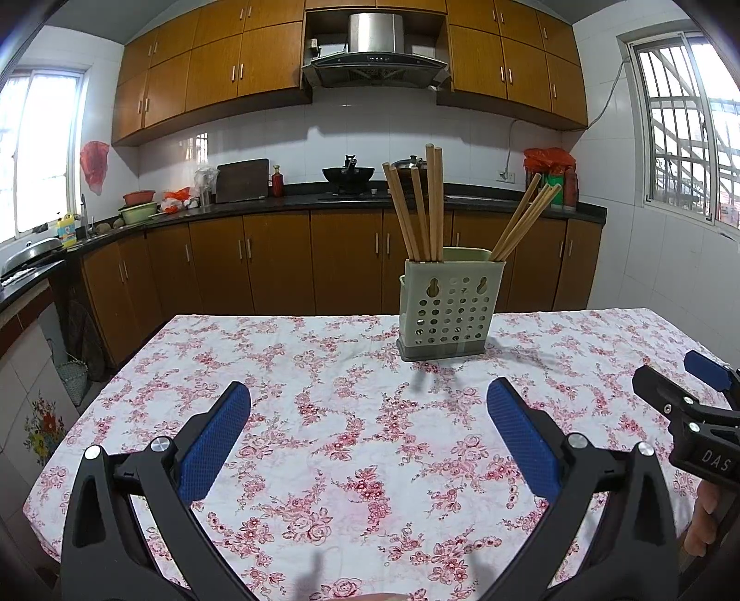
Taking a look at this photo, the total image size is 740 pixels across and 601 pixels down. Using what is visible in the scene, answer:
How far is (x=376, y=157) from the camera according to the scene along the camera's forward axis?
1791 millimetres

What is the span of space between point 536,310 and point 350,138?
1705mm

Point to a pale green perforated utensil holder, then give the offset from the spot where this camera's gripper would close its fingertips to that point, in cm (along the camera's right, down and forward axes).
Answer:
(447, 309), offset (10.0, -2.4, 22.3)

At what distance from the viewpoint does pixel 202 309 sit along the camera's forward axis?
1590 millimetres

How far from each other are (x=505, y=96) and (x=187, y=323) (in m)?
1.974

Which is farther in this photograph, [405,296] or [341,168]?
[341,168]

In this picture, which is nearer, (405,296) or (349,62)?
(405,296)

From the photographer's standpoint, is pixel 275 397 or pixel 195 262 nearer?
pixel 275 397

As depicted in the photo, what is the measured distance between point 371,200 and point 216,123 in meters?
1.457

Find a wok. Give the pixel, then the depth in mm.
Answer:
[348,176], 1467 mm

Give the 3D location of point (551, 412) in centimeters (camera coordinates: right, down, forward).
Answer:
(21.5, 13.2, 26.7)

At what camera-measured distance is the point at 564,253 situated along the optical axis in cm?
148.7

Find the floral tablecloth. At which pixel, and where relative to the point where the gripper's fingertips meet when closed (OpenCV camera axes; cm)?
(324, 416), offset (-4.7, 9.0, 15.4)

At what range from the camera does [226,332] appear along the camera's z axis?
43.9 centimetres

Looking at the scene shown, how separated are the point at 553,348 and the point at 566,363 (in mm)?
44

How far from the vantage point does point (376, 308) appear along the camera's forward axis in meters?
1.618

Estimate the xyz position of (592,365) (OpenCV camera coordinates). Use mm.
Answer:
(354, 104, 339)

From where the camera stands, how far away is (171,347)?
38.4cm

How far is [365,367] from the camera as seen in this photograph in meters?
0.368

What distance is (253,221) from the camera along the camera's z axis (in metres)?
1.395
